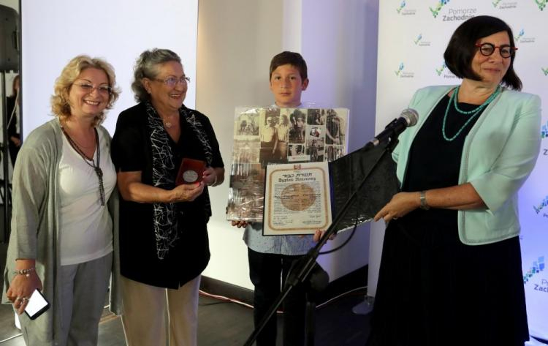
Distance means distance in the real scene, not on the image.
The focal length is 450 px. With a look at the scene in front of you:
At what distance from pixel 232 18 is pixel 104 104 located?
173 centimetres

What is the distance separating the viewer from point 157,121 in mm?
1857

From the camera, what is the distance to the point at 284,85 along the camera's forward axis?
2189 mm

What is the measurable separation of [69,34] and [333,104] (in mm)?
2007

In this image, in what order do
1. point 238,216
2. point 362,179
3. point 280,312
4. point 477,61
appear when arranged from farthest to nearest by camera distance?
point 280,312 > point 238,216 > point 477,61 > point 362,179

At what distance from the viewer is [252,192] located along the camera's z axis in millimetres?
2023

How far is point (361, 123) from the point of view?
3869mm

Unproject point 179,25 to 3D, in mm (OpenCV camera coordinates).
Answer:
(-650, -1014, 3074)

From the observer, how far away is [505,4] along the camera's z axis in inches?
106

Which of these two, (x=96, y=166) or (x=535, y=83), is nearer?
(x=96, y=166)

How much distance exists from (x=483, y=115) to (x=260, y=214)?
100 centimetres

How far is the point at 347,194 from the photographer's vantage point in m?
1.58

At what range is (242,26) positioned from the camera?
10.8 feet

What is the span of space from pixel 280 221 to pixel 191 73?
1.80 meters

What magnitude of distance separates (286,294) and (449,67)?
43.9 inches

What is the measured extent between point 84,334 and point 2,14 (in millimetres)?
3386

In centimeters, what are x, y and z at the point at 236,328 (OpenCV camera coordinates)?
(-26, 108, 309)

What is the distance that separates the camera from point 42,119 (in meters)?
3.21

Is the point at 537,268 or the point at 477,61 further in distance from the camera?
the point at 537,268

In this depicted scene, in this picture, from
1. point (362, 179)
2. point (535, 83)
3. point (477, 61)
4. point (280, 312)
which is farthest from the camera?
point (280, 312)

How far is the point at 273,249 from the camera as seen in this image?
2.17 meters

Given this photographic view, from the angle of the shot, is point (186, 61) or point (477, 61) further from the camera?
point (186, 61)

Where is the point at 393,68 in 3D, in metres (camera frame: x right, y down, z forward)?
(0.83, -0.73, 3.11)
